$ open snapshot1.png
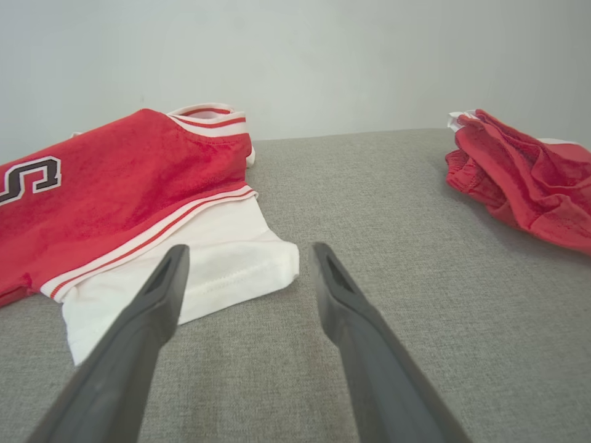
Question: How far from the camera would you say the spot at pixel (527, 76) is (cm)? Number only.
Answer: 58.9

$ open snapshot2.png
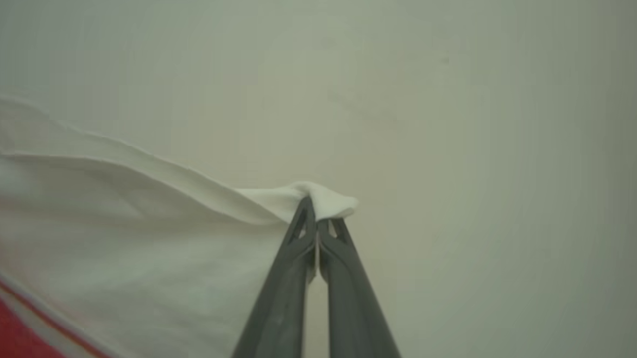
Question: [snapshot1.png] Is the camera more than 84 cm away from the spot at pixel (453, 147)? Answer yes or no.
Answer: No.

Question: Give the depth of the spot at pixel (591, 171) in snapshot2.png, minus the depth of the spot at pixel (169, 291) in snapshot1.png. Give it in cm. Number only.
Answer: 24.6

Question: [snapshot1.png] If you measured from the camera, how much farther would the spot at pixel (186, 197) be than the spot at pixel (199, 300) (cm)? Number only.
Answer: 7.3

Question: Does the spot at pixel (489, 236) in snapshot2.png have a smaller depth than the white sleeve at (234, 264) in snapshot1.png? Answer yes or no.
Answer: No.

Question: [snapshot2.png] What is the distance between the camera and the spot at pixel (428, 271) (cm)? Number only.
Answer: 33.4

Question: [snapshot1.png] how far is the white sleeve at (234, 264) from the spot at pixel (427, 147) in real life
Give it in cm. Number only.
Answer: 30.1

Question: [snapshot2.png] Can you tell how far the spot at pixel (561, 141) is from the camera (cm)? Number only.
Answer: 33.9

